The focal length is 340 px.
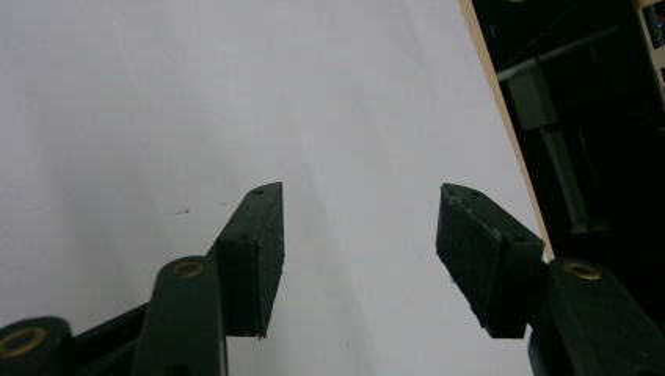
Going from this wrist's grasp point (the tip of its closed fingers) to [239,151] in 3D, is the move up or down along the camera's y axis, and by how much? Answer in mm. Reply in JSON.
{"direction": "up", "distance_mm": 25}

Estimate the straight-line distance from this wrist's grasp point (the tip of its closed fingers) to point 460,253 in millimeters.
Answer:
35

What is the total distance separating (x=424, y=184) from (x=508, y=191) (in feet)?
0.509

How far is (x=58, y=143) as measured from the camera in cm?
12.9

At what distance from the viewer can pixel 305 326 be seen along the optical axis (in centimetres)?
18.0

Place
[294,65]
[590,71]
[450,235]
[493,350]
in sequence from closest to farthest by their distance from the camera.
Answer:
[450,235] < [294,65] < [493,350] < [590,71]

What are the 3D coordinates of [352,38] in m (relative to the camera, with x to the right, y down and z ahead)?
(0.015, -0.112, 0.256)

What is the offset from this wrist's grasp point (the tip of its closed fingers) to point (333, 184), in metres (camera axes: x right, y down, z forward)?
(-0.008, -0.009, 0.101)

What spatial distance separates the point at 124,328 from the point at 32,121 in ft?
0.351

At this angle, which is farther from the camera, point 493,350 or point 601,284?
point 493,350

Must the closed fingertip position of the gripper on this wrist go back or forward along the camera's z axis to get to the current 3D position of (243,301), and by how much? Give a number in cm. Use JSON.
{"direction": "back", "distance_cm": 3.9}

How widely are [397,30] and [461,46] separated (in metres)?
0.118

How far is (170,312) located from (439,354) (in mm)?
236

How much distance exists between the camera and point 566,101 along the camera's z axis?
1356mm

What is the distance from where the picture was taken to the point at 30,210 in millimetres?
120

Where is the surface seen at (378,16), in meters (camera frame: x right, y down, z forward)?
(0.039, -0.144, 0.286)

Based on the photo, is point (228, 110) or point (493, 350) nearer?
point (228, 110)

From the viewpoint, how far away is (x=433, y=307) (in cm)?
25.0

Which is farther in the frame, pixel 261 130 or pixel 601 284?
pixel 261 130

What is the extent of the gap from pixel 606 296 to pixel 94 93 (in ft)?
0.580

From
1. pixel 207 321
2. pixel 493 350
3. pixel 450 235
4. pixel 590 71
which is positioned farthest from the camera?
pixel 590 71

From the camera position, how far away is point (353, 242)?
21.4 cm

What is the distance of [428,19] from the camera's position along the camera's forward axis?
341mm

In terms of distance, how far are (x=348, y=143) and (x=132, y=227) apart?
13.8cm

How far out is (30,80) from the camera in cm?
12.7

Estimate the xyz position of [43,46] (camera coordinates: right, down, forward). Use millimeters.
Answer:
(-113, -55, 132)

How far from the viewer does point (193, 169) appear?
159mm
